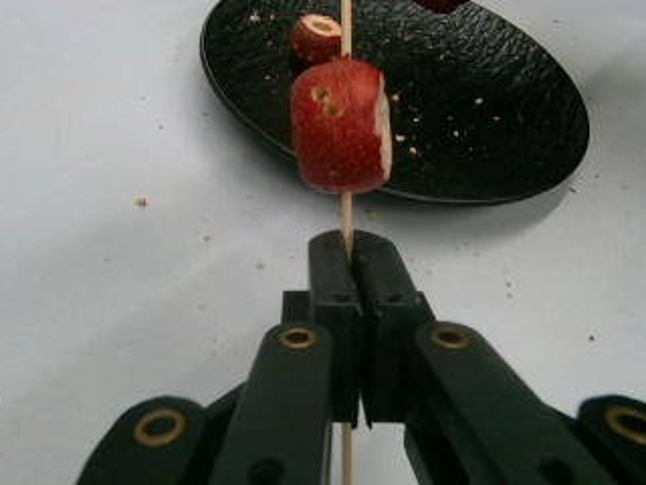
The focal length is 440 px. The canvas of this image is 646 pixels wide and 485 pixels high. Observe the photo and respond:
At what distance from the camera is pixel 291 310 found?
0.085 metres

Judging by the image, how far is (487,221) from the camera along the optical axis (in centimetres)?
20.8

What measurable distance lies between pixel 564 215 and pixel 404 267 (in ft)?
0.548

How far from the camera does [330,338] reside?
71mm

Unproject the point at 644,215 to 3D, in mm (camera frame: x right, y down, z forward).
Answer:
(166, -14, 233)

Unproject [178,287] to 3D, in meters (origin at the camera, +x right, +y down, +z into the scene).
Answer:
(-0.053, 0.017, 0.157)

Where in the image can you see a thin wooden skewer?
[344,217]

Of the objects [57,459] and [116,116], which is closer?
[57,459]

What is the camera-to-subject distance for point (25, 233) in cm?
15.8

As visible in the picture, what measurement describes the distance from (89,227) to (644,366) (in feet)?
0.729

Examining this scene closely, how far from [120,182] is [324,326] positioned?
139mm

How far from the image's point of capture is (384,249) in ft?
0.319

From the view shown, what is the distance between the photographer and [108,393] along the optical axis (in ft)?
0.431

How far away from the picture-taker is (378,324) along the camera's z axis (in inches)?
3.03

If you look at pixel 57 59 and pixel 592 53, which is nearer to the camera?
pixel 57 59

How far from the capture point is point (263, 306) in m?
0.159

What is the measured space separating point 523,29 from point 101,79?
30.7 centimetres

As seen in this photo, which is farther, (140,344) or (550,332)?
(550,332)
